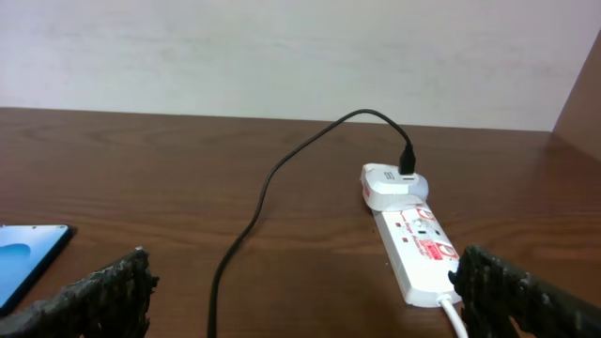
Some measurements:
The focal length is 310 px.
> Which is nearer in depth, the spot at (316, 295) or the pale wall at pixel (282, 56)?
I'd say the spot at (316, 295).
